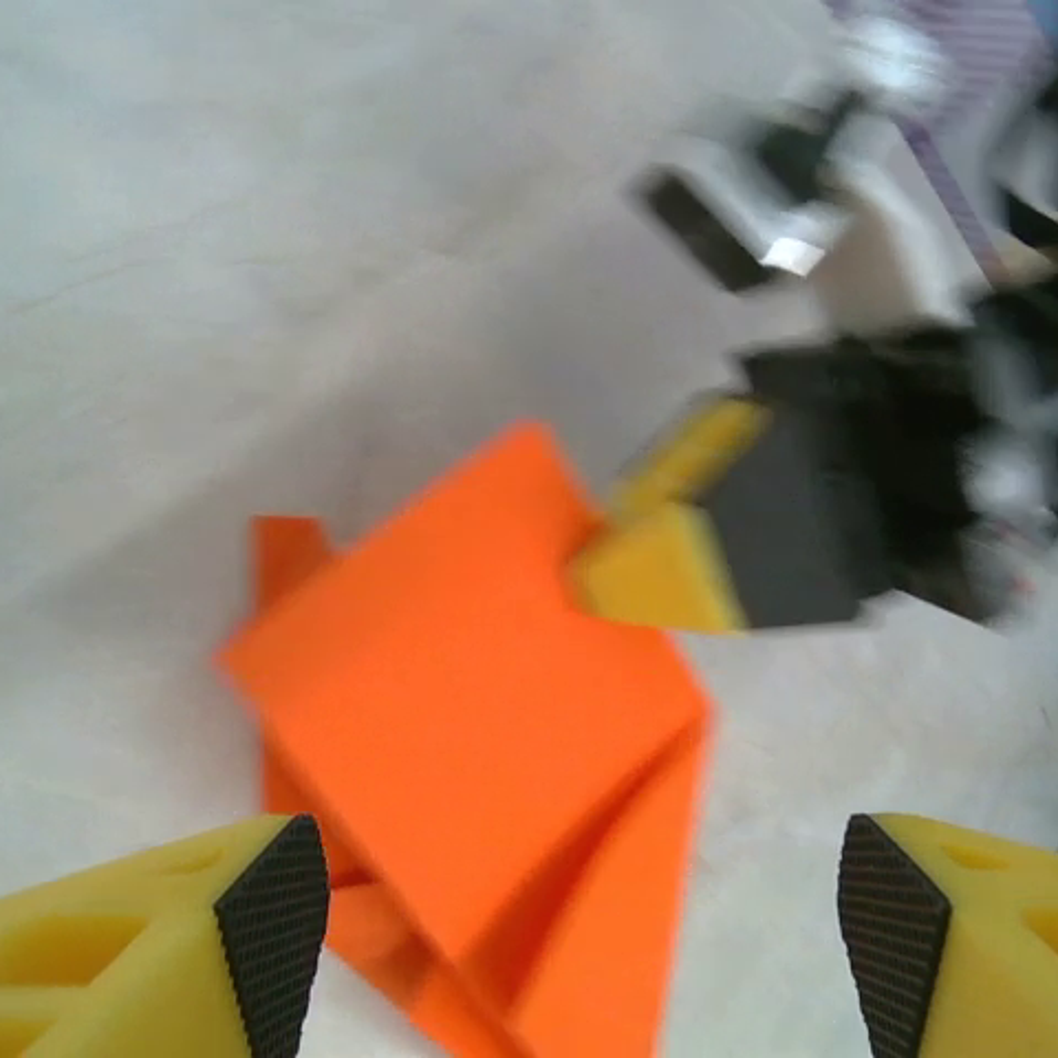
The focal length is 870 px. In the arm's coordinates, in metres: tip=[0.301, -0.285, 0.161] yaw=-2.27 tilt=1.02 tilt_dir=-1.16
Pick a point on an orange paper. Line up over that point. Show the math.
Orange paper: pixel (490, 748)
Where the gripper would land: (212, 892)
Error right in the image ~ 0.046 m
Error up in the image ~ 0.031 m
Image right, in the arm's axes = (cos(yaw), sin(yaw)) = (cos(-2.27), sin(-2.27)) = (-0.644, -0.765)
Image up, in the arm's axes = (-sin(yaw), cos(yaw)) = (0.765, -0.644)
Move = error right * image right + error up * image up = 0.046 * (-0.644, -0.765) + 0.031 * (0.765, -0.644) = (-0.006, -0.055) m
Goal = tip + move = (0.301, -0.285) + (-0.006, -0.055) = (0.295, -0.340) m
Length of the move = sqrt((-0.006)**2 + (-0.055)**2) = 0.055 m
Lined up before moving (within 0.02 m)? 0.055 >= 0.02, so no
